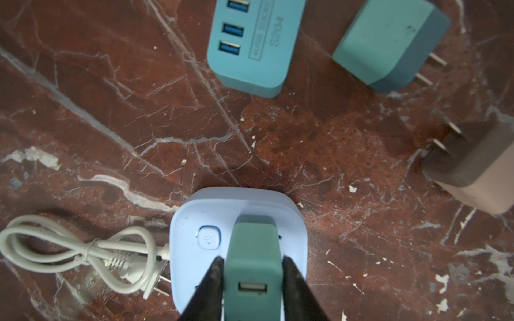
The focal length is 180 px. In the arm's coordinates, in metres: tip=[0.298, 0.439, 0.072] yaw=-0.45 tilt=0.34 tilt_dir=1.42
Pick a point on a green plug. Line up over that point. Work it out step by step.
Green plug: pixel (253, 244)
Spot straight below the gripper: (248, 265)
Gap right in the image ≈ 0.002 m
Gap up in the image ≈ 0.013 m
Image right, in the arm's axes = (cos(yaw), sin(yaw)) = (cos(-0.45), sin(-0.45)) = (0.900, -0.435)
Image up, in the arm's axes = (-sin(yaw), cos(yaw)) = (0.435, 0.900)
Move = gap right × image right + gap up × image up = 0.002 × (0.900, -0.435) + 0.013 × (0.435, 0.900) = (0.007, 0.011) m
Target = tip + move = (0.298, 0.439) + (0.007, 0.011) = (0.305, 0.450) m
Distance to move = √(0.007² + 0.011²) = 0.013 m
Already lined up (within 0.02 m)? 0.013 < 0.02, so yes
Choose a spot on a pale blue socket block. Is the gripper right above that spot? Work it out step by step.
Pale blue socket block: pixel (185, 250)
Spot straight below the gripper: (248, 265)
Gap right in the image ≈ -0.049 m
Gap up in the image ≈ -0.014 m (measured in the arm's xy plane; from this camera angle, the point appears above the landing spot)
Image right, in the arm's axes = (cos(yaw), sin(yaw)) = (cos(-0.45), sin(-0.45)) = (0.900, -0.435)
Image up, in the arm's axes = (-sin(yaw), cos(yaw)) = (0.435, 0.900)
Move = gap right × image right + gap up × image up = -0.049 × (0.900, -0.435) + (-0.014) × (0.435, 0.900) = (-0.050, 0.009) m
Target = tip + move = (0.298, 0.439) + (-0.050, 0.009) = (0.248, 0.448) m
Distance to move = √((-0.050)² + 0.009²) = 0.051 m
Lined up (within 0.02 m)? 0.051 ≥ 0.02, so no
